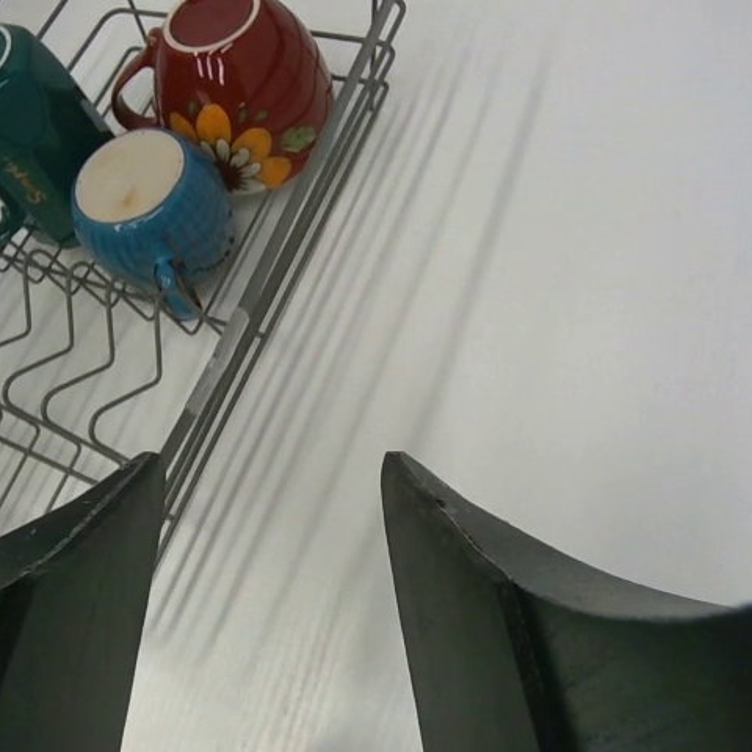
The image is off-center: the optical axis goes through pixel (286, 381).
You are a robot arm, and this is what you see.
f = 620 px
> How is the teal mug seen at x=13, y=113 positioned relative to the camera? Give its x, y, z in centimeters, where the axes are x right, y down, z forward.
(-14.0, -13.7, 31.2)
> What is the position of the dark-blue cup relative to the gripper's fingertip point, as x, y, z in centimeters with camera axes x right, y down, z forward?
(-6.6, -11.4, 16.4)
